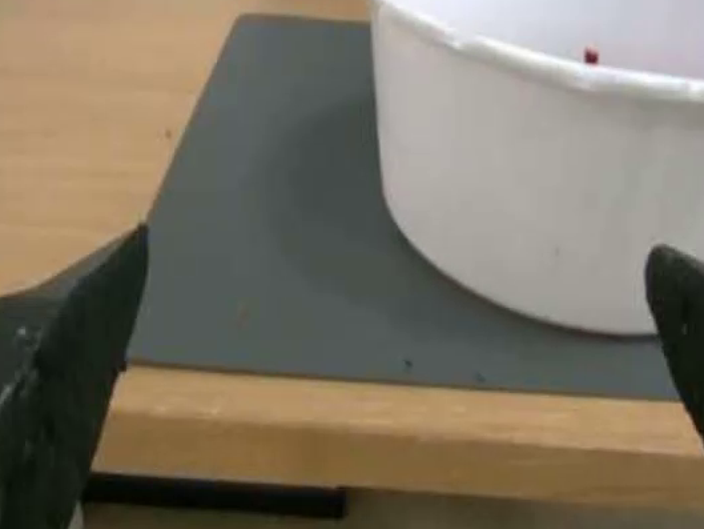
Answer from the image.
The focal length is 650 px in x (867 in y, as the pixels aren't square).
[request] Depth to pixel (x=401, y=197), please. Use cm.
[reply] I'd say 30.5 cm.
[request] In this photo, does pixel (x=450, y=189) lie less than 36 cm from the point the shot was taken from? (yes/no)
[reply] yes
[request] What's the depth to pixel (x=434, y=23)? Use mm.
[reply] 241 mm from the camera.
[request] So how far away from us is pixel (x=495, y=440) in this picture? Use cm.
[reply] I'd estimate 24.7 cm.
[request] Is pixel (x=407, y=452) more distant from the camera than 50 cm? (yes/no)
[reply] no
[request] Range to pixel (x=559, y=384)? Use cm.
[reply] 26.3 cm or so.
